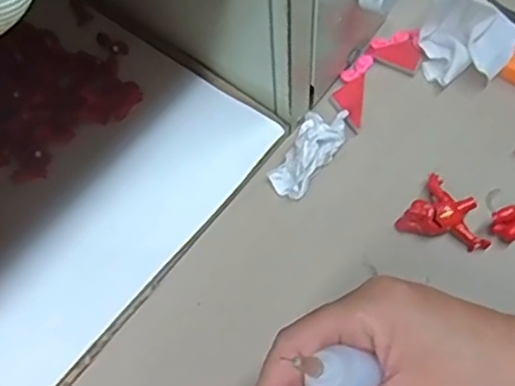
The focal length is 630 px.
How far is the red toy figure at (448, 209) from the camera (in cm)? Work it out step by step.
Edges: (413, 201), (487, 248)
Real size ≈ 4.9 cm
Apparent size = √((487 - 413)² + (248 - 201)²) = 88 px
Depth = focal length · real size / apparent size = 630 · 4.9 / 88 = 35.1 cm
